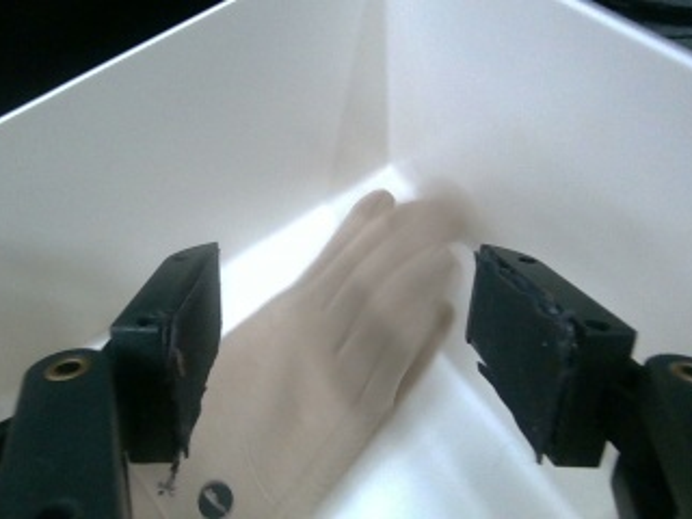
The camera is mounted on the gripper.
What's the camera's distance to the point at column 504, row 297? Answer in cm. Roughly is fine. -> about 9 centimetres
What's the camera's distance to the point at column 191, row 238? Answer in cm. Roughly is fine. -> about 24 centimetres
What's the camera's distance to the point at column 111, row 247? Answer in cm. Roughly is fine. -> about 22 centimetres
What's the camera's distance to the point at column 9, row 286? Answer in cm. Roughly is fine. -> about 20 centimetres
